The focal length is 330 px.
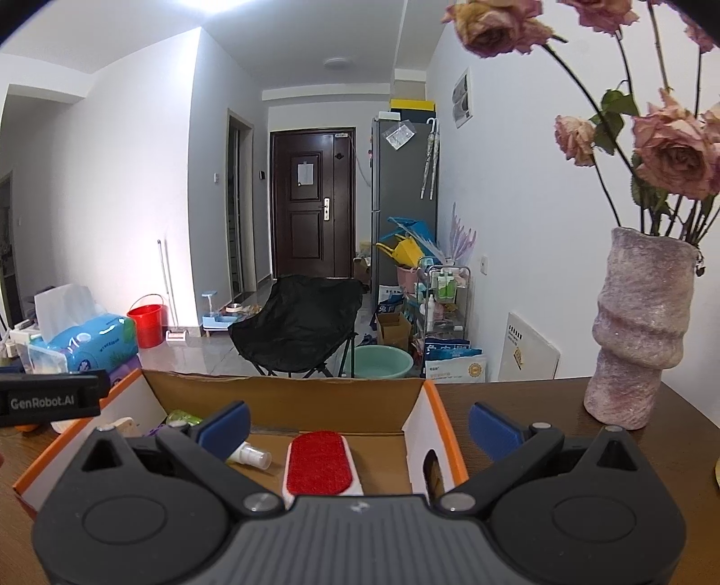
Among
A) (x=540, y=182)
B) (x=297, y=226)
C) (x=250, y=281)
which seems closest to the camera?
(x=540, y=182)

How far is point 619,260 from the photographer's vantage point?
29.7cm

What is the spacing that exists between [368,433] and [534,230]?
1.081 metres

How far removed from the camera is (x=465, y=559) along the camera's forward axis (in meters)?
0.040

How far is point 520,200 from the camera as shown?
117.7cm

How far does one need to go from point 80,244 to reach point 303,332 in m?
2.640

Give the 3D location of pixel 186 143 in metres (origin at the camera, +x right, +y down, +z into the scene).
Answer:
(-1.357, -1.415, 2.077)

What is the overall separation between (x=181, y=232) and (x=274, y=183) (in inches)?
90.19

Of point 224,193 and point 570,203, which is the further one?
point 224,193

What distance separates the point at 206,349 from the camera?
236.7 centimetres

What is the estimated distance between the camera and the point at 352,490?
0.205 meters

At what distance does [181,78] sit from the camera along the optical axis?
1874mm

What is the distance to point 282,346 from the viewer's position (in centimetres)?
150.1

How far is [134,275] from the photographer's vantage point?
94.74 inches

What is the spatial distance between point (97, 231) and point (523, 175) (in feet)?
10.677

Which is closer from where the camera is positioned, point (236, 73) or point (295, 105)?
point (236, 73)

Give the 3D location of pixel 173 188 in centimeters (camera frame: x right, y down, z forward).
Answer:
(-147.9, -107.9, 219.5)
